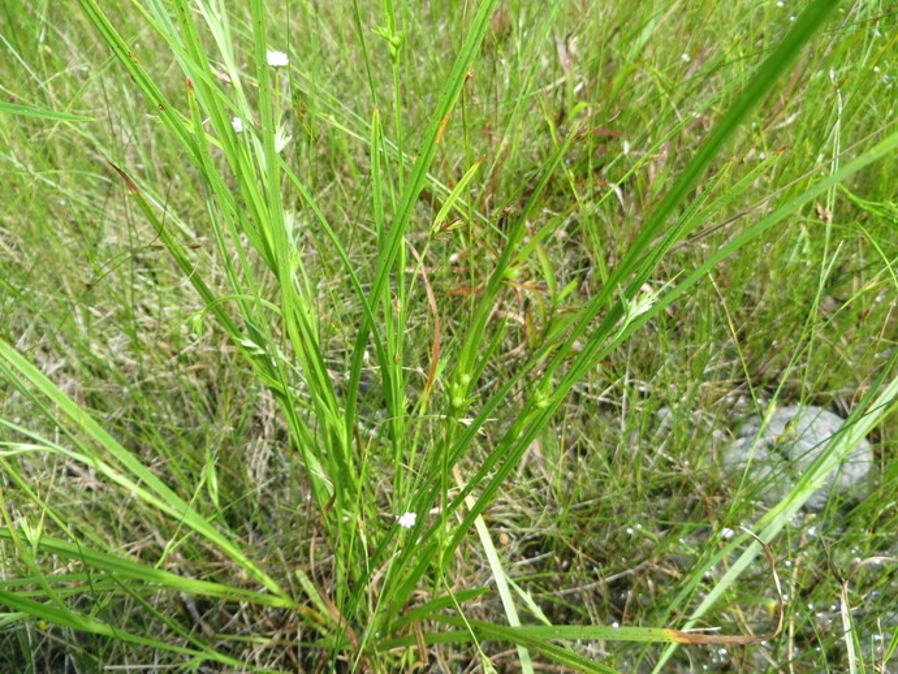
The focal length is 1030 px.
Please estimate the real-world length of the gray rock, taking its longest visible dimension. Around 0.120 meters
